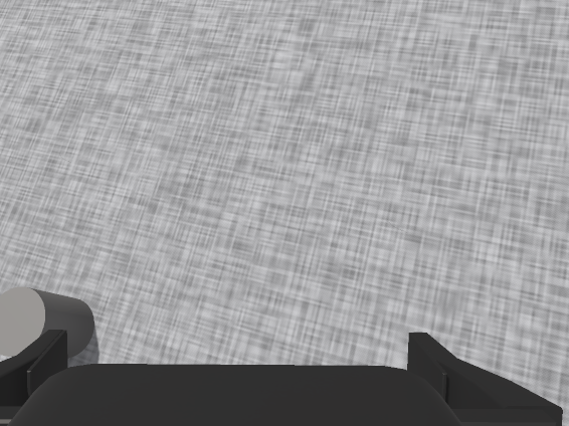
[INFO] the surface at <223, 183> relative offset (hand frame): left: 0.4 inches, up: 1.3 inches and forward: 7.1 inches
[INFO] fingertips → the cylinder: 6.5 inches
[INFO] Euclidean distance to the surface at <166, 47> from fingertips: 10.9 inches
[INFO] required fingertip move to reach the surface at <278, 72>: right: 1.0 inches, up: 4.2 inches and forward: 8.0 inches
